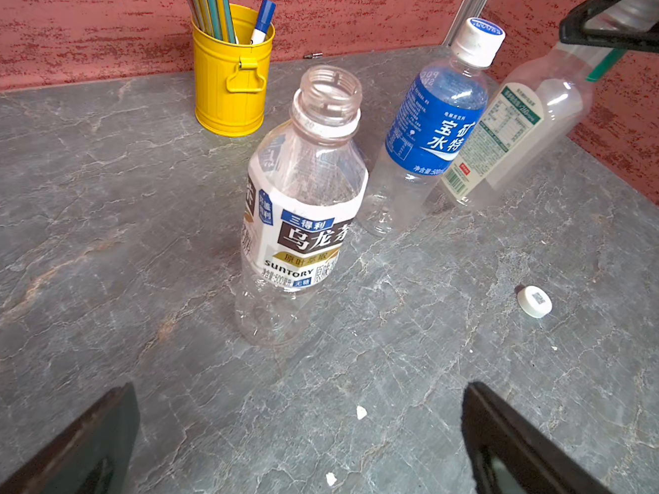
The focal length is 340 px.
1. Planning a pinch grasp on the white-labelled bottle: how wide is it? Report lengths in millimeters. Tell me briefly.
Around 58mm across.
